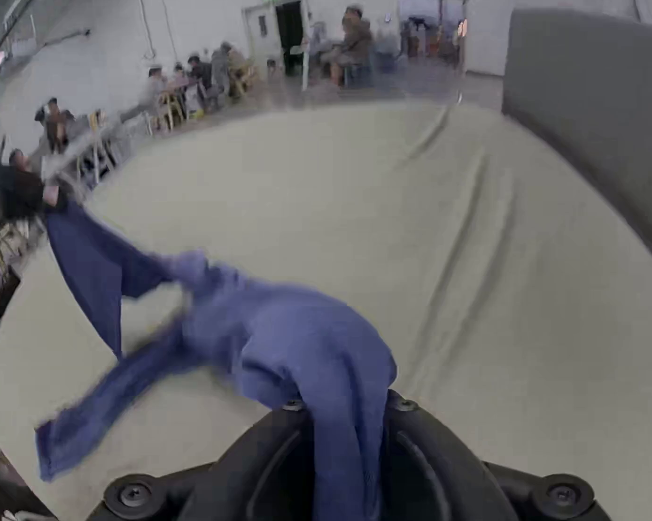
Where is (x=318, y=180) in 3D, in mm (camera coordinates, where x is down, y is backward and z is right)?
(-175, -566, -17)

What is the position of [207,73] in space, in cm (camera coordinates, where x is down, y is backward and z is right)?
(-308.0, -345.5, -198.6)

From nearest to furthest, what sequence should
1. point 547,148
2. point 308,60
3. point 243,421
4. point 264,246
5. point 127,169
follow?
point 243,421 < point 264,246 < point 547,148 < point 127,169 < point 308,60

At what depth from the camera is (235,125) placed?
1.076 metres

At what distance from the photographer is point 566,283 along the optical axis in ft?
0.962

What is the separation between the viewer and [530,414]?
197 millimetres

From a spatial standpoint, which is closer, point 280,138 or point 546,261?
point 546,261

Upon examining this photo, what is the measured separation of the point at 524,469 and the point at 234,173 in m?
0.811

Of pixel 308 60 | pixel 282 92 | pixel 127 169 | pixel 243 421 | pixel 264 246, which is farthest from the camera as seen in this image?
pixel 282 92

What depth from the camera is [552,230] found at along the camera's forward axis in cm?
37.0

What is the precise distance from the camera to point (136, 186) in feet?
2.660

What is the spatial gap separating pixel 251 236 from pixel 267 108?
147.24 inches

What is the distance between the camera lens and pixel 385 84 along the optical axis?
3.945 m

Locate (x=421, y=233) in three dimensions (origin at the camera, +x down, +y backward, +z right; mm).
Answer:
(-43, -404, 151)

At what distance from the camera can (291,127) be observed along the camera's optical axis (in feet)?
2.904

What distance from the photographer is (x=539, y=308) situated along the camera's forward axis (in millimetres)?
279

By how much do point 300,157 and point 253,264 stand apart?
38.2 cm

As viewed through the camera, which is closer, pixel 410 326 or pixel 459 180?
pixel 410 326

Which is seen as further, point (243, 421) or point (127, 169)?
point (127, 169)

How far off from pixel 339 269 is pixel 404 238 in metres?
0.115

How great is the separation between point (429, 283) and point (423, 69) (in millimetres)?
7072

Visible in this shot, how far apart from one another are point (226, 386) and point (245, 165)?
1.926 ft

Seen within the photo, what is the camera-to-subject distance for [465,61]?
4847 millimetres
